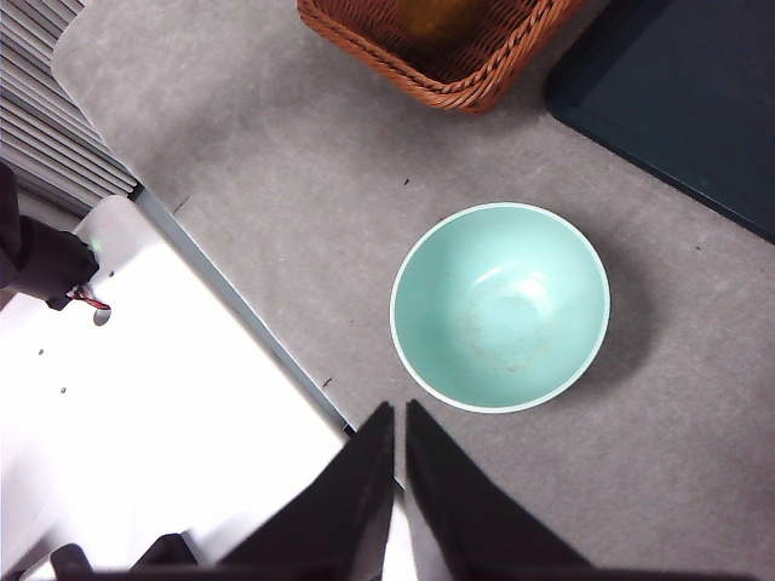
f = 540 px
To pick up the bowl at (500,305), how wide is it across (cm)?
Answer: It's about 11.7 cm across.
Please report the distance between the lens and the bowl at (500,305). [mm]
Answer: Somewhere near 347 mm.
